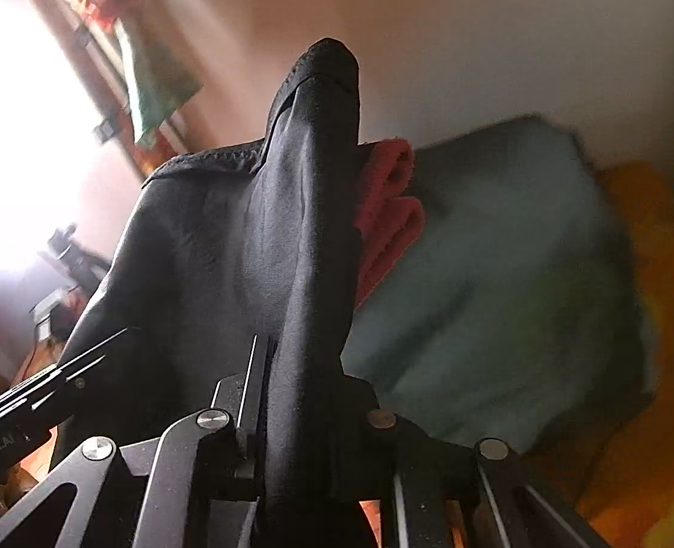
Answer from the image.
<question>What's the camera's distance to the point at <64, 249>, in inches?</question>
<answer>Maybe 13 in.</answer>
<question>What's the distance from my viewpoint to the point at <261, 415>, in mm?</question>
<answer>About 83 mm.</answer>
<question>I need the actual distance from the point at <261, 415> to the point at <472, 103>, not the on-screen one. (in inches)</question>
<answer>I'd say 13 in.</answer>
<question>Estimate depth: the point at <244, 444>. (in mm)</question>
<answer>The camera is 74 mm from the point at <244, 444>.</answer>
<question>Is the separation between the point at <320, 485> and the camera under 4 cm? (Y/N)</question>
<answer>N</answer>
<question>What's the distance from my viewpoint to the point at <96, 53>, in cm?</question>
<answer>Somewhere near 23 cm.</answer>
